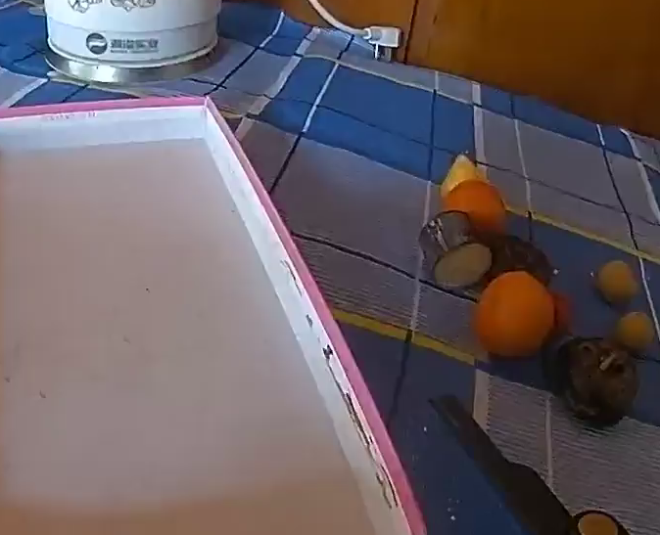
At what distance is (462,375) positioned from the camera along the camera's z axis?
281mm

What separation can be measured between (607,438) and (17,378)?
10.87 inches

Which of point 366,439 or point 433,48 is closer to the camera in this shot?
point 366,439

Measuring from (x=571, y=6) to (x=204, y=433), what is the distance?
539 millimetres

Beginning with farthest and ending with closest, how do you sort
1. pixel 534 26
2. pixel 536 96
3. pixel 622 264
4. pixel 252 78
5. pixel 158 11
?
pixel 536 96 → pixel 534 26 → pixel 252 78 → pixel 158 11 → pixel 622 264

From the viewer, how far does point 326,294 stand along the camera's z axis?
11.79 inches

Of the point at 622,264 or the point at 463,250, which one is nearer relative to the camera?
the point at 463,250

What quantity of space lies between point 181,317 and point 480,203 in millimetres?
184

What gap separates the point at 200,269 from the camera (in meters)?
0.289

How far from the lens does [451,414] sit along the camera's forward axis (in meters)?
0.104

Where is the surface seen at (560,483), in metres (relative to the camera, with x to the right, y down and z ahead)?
(0.108, 0.095, 0.245)

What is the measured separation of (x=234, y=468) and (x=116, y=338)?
79 millimetres

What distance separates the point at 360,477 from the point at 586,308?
20.3 cm

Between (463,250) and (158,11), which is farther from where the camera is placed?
(158,11)

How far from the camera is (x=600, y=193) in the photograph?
461 millimetres

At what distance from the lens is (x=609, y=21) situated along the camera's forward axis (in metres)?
0.537

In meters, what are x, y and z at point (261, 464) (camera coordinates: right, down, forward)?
(-0.023, 0.074, 0.218)

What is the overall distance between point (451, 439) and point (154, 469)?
0.466 feet

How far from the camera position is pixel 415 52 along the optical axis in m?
0.599

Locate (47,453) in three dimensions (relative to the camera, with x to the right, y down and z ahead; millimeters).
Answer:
(-100, 71, 197)

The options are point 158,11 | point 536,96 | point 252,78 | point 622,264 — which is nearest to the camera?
point 622,264

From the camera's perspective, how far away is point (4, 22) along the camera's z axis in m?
0.474

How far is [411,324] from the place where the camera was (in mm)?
299
